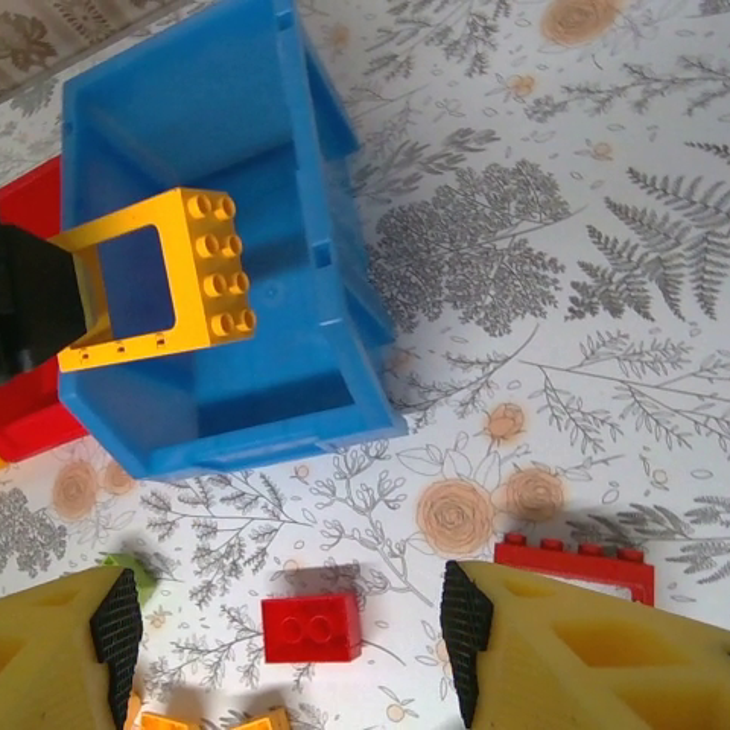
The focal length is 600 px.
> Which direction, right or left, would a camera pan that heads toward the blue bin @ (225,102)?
left
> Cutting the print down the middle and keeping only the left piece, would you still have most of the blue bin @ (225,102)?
yes
